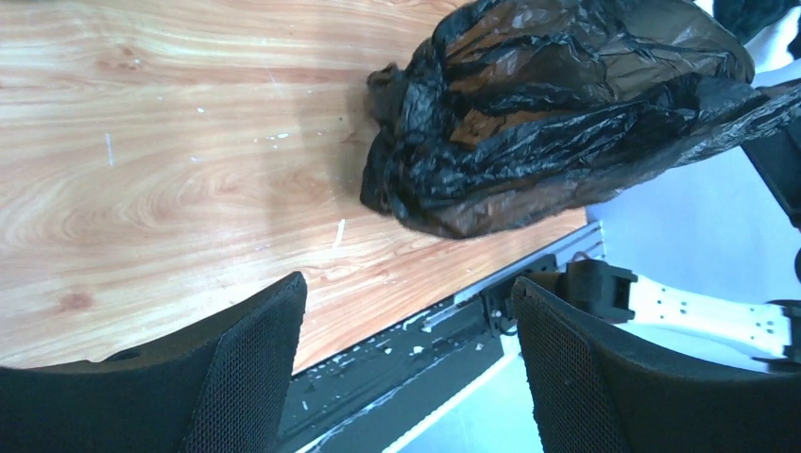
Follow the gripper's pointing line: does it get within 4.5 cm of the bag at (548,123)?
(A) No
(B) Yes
(A)
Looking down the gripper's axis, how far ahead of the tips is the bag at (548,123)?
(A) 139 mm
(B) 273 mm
(A)
